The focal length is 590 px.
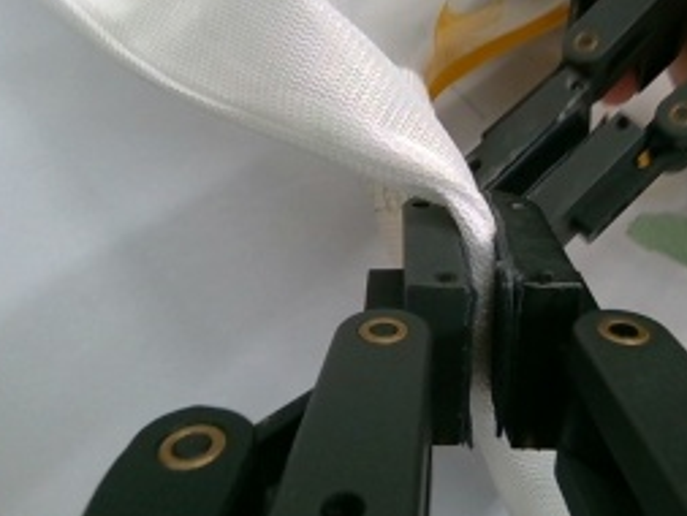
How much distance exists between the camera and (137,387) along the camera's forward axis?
149 mm

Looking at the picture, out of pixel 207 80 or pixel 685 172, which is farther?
pixel 685 172

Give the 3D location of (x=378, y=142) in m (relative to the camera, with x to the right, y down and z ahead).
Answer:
(0.006, -0.018, 0.089)

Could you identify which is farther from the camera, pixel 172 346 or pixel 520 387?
pixel 172 346

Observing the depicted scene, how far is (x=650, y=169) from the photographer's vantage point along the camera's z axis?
12.2 cm

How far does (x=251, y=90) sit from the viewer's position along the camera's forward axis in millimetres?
93

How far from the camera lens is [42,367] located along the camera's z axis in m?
0.14

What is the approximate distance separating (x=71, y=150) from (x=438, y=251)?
12.2cm

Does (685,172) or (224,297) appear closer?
(224,297)

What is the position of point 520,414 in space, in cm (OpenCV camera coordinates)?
(2.5, 2.2, 8.2)

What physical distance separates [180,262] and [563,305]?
0.374ft

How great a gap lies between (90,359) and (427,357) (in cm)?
10.7

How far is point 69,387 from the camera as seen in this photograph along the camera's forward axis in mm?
146

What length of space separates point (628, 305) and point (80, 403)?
0.573 ft

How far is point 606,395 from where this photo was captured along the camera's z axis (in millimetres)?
61

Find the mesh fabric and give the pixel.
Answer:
(376, 96)

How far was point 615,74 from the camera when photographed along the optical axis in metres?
0.13

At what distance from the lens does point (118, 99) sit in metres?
0.18
